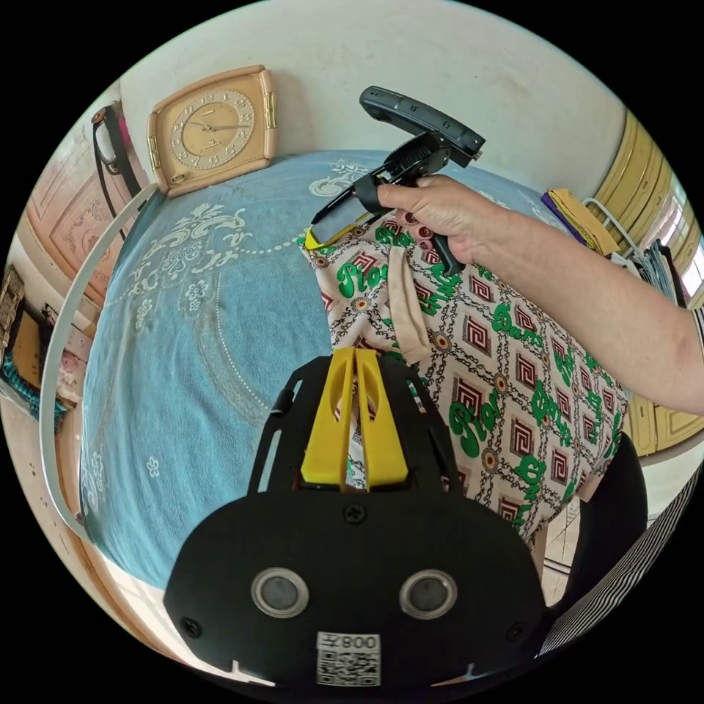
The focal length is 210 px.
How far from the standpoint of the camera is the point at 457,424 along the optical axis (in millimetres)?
194

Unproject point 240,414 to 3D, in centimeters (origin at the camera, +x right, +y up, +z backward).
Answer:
(-11.7, -5.9, -18.7)

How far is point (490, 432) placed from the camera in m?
0.192

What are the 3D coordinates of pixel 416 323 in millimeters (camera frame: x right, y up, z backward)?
(75, 41, -240)

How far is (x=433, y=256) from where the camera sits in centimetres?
28.8

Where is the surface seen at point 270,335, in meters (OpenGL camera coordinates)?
(-0.096, 0.025, -0.225)

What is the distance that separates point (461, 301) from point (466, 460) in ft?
0.672

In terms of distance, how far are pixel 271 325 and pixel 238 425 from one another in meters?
0.119

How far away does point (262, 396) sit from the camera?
0.646 feet

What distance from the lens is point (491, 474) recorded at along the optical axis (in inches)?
6.72

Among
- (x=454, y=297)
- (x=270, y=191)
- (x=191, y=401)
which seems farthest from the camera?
(x=270, y=191)

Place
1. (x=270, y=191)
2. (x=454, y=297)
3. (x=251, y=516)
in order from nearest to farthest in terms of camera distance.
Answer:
(x=251, y=516)
(x=454, y=297)
(x=270, y=191)

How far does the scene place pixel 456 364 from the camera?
0.728 feet

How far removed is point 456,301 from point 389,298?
0.319 ft

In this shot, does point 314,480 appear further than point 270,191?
No

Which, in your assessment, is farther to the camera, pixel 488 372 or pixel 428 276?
pixel 428 276

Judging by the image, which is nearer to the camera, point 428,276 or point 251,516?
point 251,516

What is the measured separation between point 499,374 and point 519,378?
0.039 meters

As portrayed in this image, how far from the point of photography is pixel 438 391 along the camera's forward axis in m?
0.208

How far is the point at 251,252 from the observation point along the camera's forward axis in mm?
278

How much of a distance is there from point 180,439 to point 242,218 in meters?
0.397

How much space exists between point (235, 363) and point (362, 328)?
0.151m

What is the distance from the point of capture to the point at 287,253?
10.95 inches
